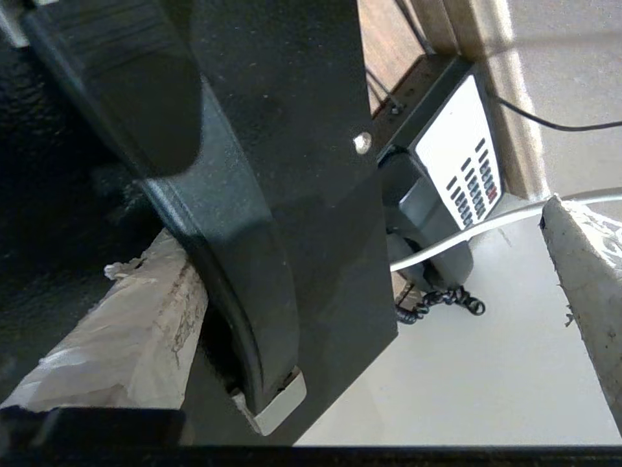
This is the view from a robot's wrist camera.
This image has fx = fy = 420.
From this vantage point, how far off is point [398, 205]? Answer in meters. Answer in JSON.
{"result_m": 0.287}
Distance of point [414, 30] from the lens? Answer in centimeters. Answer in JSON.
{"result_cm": 32.7}
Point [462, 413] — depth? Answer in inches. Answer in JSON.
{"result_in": 15.3}
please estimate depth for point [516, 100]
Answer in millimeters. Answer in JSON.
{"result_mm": 332}
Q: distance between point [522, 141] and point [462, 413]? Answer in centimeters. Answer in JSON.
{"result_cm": 26.6}
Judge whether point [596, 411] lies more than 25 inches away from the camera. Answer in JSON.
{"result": false}
